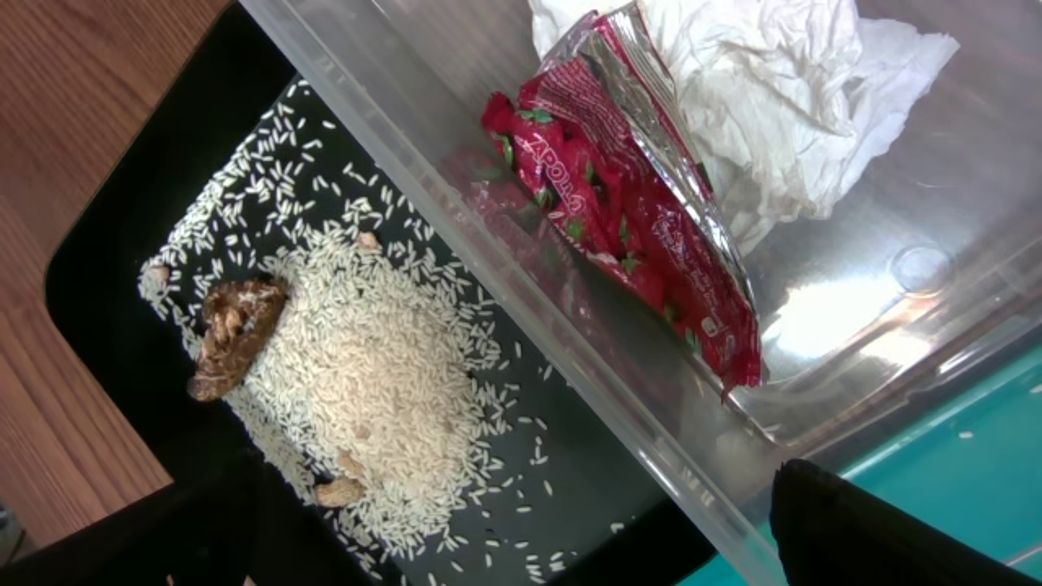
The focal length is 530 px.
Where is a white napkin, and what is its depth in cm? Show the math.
Location: (801, 75)
Edge pixels: (690, 128), (921, 34)
Apparent size = sqrt((921 - 690)**2 + (128 - 34)**2) = 249 px
Physical size ~ 7.4 cm
Distance = focal length * physical size / apparent size = 530 * 7.4 / 249 = 15.8 cm
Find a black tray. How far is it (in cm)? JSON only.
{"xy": [233, 80], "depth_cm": 22.4}
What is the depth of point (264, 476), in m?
0.266
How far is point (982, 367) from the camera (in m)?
0.175
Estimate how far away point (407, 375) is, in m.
0.239
